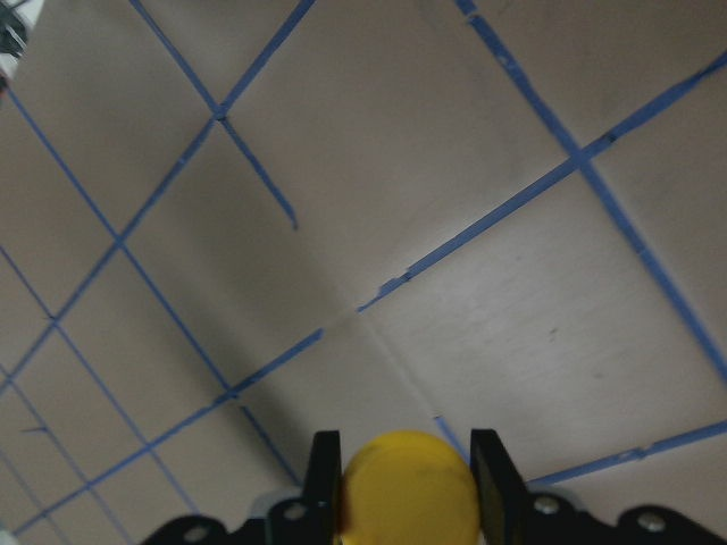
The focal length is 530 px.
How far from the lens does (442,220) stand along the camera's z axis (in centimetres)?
45.9

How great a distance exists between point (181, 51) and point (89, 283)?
0.37 m

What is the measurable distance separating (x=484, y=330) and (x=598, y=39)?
0.25 meters

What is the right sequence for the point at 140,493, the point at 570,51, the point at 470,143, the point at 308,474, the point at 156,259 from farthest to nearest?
the point at 140,493, the point at 156,259, the point at 470,143, the point at 570,51, the point at 308,474

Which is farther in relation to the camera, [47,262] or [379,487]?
[47,262]

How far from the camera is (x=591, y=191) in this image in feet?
1.30

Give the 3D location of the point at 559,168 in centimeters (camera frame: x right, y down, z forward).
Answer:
(14.7, -7.9, 40.2)

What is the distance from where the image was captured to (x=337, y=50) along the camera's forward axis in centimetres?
44.7

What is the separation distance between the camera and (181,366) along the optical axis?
0.70 meters

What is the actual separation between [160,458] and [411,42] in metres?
0.70

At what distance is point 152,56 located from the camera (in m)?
0.54

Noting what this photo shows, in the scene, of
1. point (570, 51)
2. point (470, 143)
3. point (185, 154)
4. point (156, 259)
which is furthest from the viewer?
point (156, 259)

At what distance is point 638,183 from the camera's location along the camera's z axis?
381mm

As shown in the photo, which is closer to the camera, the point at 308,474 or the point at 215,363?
the point at 308,474

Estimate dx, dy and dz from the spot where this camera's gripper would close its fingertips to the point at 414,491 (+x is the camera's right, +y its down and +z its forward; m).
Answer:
(0.001, 0.001, -0.019)

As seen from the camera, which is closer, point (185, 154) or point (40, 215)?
point (185, 154)

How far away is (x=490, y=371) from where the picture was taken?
0.49 m

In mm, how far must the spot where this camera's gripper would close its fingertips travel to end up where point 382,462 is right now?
19

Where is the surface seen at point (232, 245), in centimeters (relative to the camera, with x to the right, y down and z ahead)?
(-14.7, -3.0, 58.1)

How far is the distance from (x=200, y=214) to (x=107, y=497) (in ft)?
2.09

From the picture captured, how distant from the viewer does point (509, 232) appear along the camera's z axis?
43.7 centimetres

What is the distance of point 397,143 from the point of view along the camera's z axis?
45.3 cm

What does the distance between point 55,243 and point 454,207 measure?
578 millimetres

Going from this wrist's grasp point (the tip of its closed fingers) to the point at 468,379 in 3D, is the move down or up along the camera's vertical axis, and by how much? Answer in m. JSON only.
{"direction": "down", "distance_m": 0.045}

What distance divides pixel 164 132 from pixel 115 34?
10.9cm

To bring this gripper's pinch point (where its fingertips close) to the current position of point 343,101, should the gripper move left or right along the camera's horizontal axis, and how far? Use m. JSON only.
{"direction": "left", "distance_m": 0.031}

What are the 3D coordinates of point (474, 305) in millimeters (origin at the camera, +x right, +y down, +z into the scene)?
(97, 30, 475)
